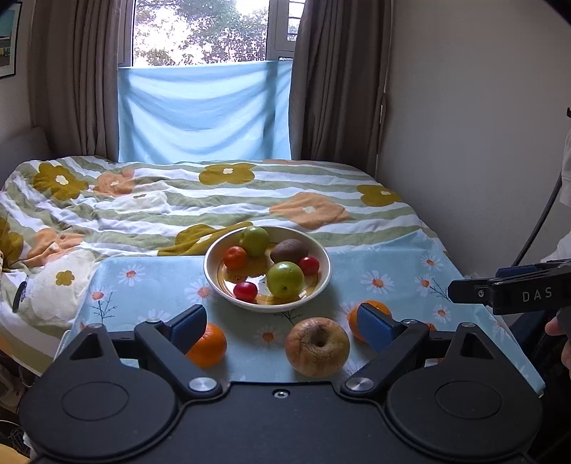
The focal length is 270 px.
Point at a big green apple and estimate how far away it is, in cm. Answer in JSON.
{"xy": [284, 277], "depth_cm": 36.0}
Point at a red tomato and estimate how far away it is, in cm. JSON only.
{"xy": [244, 290], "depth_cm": 36.5}
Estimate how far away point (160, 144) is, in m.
1.476
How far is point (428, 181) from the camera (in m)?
1.086
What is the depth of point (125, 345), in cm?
8.5
